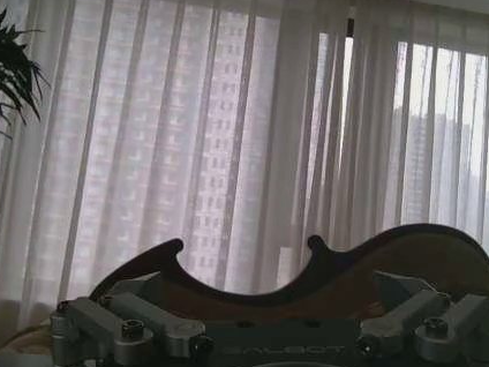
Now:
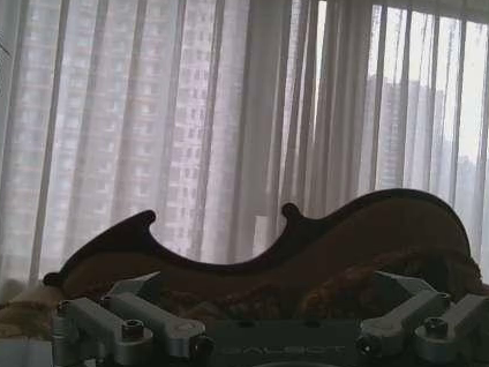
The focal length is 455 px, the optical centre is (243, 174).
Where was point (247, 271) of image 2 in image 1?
[270, 302]
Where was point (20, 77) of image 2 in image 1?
[57, 107]
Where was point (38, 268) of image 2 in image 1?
[66, 293]
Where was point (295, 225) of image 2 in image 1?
[320, 258]
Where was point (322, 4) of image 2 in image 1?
[348, 40]
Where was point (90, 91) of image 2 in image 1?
[119, 120]
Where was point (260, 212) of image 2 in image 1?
[284, 244]
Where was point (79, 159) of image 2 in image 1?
[106, 187]
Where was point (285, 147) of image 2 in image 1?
[310, 179]
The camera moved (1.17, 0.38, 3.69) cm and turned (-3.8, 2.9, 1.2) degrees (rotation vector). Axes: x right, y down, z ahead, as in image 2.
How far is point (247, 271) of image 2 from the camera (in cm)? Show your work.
In image 1: (270, 302)
Lens distortion: small
Corrected for the turn = (270, 302) rotated by (3.8, -2.9, -1.2) degrees = (249, 269)
Parallax in x = 249 - 247 = 2 px, too small to triangulate
Estimated depth: about 170.0 cm
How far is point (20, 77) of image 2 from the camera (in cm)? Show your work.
In image 1: (57, 107)
Lens distortion: small
Corrected for the turn = (57, 107) rotated by (3.8, -2.9, -1.2) degrees = (25, 78)
Parallax in x = 25 - 20 = 5 px, too small to triangulate
Estimated depth: about 214.4 cm
